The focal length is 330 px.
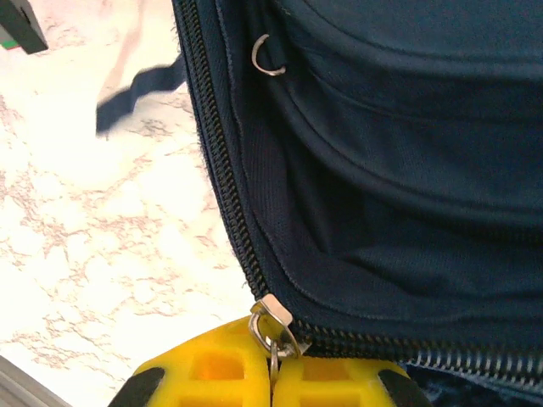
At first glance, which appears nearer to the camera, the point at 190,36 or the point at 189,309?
the point at 190,36

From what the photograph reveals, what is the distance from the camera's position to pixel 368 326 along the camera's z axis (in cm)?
7.0

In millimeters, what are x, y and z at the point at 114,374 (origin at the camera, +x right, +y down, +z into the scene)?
(-111, 119, 234)

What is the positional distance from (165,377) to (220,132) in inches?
2.42

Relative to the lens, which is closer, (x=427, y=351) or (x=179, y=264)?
(x=427, y=351)

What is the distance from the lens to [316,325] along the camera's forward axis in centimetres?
7.0

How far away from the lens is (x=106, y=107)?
26.4cm

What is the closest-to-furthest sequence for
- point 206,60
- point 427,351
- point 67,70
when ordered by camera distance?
point 427,351 → point 206,60 → point 67,70

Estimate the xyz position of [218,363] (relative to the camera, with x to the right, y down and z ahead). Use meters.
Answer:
(-0.011, 0.034, 0.072)

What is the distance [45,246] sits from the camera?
0.270 meters

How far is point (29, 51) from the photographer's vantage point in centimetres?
13.5

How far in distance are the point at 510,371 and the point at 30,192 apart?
337 mm

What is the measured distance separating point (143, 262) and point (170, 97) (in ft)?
0.398

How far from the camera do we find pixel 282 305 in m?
0.074

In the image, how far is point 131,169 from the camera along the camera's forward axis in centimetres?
25.0

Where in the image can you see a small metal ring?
(265, 55)

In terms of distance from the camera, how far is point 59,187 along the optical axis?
27.2 centimetres

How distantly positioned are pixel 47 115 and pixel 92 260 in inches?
5.38
